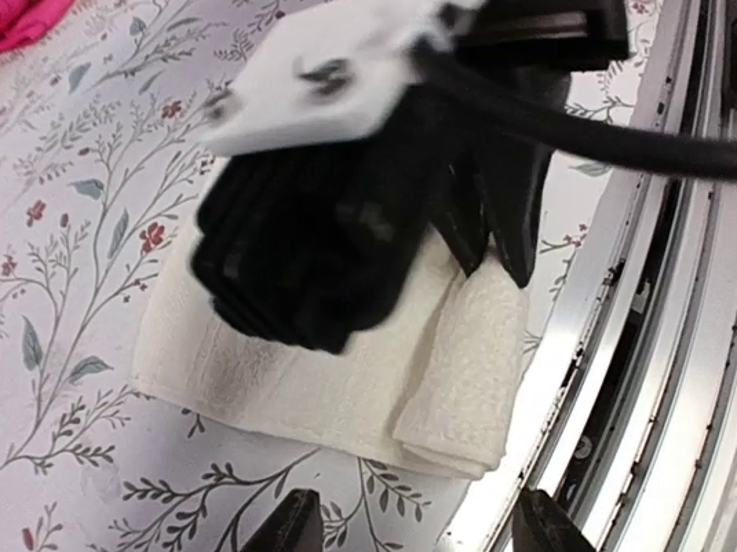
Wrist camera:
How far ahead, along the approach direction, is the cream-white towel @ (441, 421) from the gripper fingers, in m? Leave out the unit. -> 0.047
